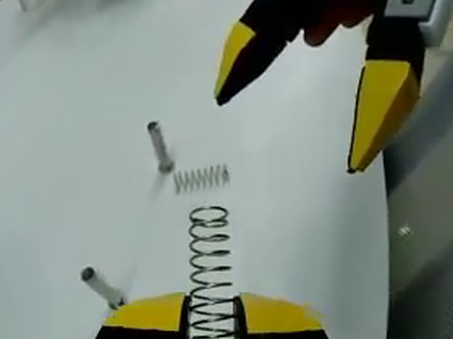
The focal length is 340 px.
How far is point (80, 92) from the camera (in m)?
0.47
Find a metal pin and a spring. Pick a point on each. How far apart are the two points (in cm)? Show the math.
Metal pin: pixel (91, 276), depth: about 20.9 cm
Spring: pixel (214, 176), depth: about 32.9 cm
Offset in the image plane: about 10.1 cm
Depth offset = 32.9 - 20.9 = 12.0 cm
Distance = sqrt(offset in the image plane^2 + depth offset^2) = sqrt(10.1^2 + 12.0^2) = 15.7 cm
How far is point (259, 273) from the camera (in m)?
0.25
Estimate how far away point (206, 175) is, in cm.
33.2
